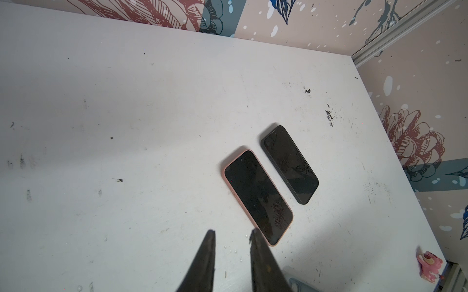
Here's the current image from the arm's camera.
- depth reading for the dark phone seen at (254, 189): 28.5 cm.
- the black phone seen at (291, 165) lateral position vs fingertips: Right by 12.4 cm.
- fingertips to the pink-cased phone seen at (223, 170) along approach axis: 16.3 cm.
- end effector lateral offset to the pink-cased phone seen at (223, 170): Left by 1.3 cm.
- sensor-to-black phone seen at (291, 165) distance: 33.7 cm.
- the dark phone seen at (254, 189) left/right of gripper: Right.
